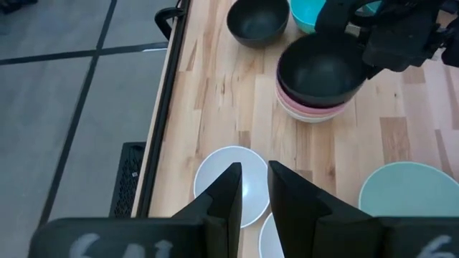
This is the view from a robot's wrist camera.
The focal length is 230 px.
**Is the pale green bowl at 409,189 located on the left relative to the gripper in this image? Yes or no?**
no

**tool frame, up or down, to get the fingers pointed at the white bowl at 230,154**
down

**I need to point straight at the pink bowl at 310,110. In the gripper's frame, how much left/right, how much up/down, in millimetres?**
right: 123 millimetres, then down: 47 millimetres

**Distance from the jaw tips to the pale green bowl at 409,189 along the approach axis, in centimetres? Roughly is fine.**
23 centimetres

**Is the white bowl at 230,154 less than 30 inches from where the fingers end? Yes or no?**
yes

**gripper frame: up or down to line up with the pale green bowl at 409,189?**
down

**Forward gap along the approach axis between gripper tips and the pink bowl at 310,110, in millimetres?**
290 millimetres

